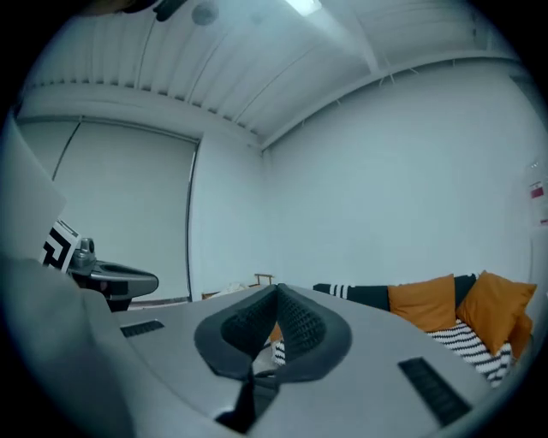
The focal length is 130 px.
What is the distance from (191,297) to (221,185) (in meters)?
1.775

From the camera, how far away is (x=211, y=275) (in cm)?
160.7

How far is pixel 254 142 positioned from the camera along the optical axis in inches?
100.71

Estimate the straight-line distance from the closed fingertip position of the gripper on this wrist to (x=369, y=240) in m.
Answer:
1.620

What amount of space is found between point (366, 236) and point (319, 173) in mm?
1136

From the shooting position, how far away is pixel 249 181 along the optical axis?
238.1 cm

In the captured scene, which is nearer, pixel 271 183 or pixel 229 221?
pixel 229 221

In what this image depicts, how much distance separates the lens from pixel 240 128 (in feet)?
7.533

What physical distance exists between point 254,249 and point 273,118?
2557 mm

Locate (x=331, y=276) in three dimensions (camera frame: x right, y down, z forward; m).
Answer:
(0.740, 0.725, 1.487)

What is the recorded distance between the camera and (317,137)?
196.0 centimetres

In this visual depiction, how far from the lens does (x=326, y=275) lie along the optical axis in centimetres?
154.2

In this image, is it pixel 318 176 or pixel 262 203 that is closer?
pixel 318 176

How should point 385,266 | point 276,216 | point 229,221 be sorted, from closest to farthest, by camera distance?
point 385,266 < point 229,221 < point 276,216

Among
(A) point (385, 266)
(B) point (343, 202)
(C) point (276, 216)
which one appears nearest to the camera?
(A) point (385, 266)

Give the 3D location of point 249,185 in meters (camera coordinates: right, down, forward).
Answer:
(-0.444, -0.645, 2.372)

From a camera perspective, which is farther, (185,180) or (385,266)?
(185,180)

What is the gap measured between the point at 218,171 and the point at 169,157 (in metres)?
0.836

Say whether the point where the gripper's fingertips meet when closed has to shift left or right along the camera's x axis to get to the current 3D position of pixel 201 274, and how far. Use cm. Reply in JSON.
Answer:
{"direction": "left", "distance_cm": 94.5}

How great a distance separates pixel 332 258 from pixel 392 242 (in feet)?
2.404

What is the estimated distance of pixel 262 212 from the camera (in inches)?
97.19

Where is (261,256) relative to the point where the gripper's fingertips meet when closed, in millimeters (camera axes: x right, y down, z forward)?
(-199, 595, 2132)

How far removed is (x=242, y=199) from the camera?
219.5 cm

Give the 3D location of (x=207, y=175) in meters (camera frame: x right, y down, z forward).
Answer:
(-1.001, -0.669, 1.809)

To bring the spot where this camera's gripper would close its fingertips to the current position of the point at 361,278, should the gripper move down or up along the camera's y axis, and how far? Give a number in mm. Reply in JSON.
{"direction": "down", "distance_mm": 600}

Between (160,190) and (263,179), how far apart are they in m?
1.881

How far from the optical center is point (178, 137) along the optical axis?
171.4 centimetres
